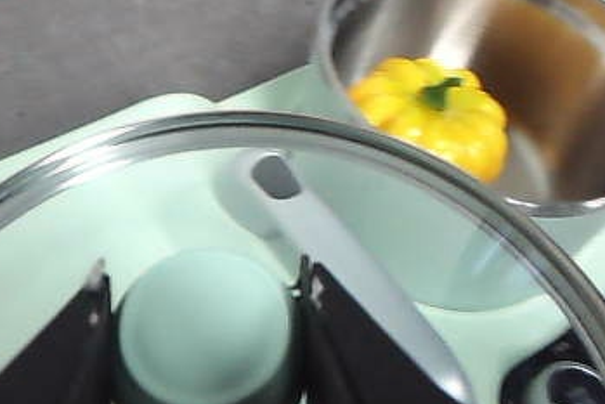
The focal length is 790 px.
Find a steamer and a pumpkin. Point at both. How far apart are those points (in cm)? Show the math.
Steamer: at (578, 63), depth ≈ 39.8 cm
Pumpkin: at (434, 113), depth ≈ 37.3 cm
Gap in the image plane ≈ 8.3 cm
Depth gap = 39.8 − 37.3 = 2.5 cm
Distance = √(gap in the image plane² + depth gap²) = √(8.3² + 2.5²) = 8.7 cm
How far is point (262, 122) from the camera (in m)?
0.197
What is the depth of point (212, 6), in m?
0.561
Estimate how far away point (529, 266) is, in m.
0.172
